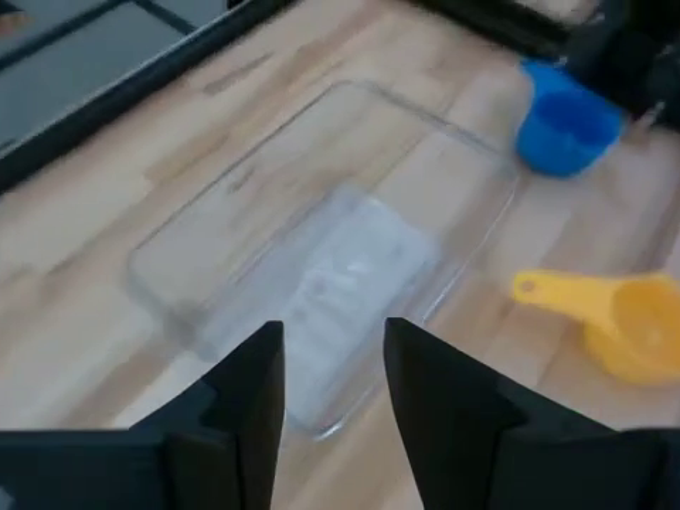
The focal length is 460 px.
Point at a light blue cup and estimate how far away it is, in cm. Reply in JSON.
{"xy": [568, 132], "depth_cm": 45.0}
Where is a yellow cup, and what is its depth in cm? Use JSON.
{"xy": [658, 340], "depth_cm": 35.1}
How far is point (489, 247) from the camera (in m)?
0.404
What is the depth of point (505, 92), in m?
0.506
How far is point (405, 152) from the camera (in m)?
0.456
